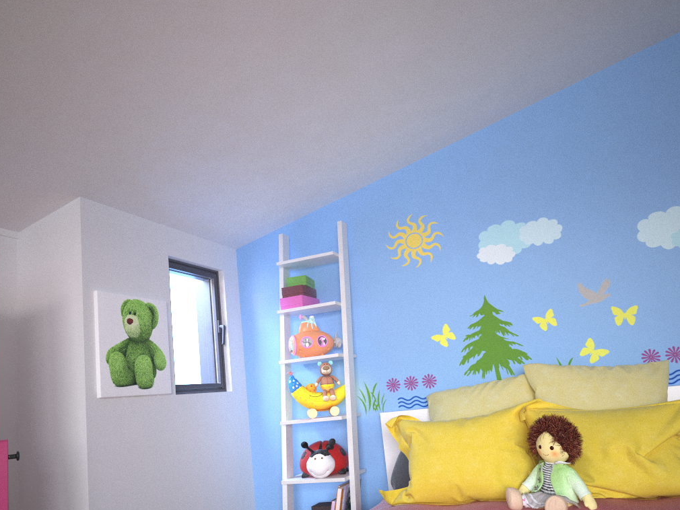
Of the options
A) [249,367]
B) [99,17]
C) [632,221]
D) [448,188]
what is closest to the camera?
[99,17]

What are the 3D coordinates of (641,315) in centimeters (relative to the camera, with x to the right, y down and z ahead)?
(137, 28, 271)

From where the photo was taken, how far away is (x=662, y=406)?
6.93 ft

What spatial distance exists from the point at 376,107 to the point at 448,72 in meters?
0.33

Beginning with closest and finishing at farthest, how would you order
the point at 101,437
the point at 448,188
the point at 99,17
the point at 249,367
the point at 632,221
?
the point at 99,17, the point at 101,437, the point at 632,221, the point at 448,188, the point at 249,367

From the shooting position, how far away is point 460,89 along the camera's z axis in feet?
8.87

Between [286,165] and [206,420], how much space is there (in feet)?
4.42

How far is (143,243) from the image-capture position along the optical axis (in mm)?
2826

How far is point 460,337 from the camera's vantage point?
3000 millimetres

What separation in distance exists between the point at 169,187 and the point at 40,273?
654 millimetres

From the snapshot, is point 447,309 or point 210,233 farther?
point 210,233

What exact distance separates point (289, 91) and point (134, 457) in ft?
5.39

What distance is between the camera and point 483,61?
2.55 metres

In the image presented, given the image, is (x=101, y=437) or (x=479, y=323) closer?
(x=101, y=437)

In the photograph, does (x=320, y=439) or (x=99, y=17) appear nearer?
(x=99, y=17)

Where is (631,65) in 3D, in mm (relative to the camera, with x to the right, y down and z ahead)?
(1403, -909, 2925)

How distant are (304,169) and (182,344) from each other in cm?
109

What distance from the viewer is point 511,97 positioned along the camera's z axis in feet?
9.64

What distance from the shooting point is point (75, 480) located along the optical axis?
2.26 metres

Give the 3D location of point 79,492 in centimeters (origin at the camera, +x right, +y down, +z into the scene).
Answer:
(-101, 92, 225)

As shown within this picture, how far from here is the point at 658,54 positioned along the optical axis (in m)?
2.89

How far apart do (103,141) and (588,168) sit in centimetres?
219

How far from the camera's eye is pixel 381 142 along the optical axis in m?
2.94
